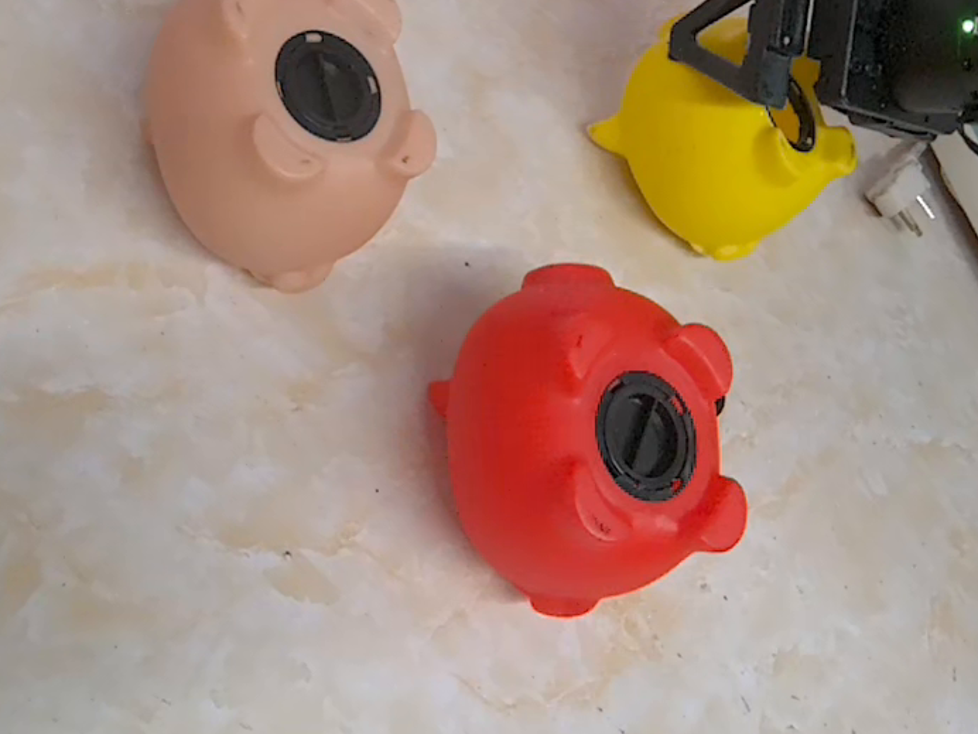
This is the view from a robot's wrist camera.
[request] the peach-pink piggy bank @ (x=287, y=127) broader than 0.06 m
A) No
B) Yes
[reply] B
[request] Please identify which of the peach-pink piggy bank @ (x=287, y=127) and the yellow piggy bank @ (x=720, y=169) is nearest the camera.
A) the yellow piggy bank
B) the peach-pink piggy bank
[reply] B
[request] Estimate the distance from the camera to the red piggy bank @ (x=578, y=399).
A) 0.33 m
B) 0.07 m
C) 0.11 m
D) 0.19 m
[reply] A
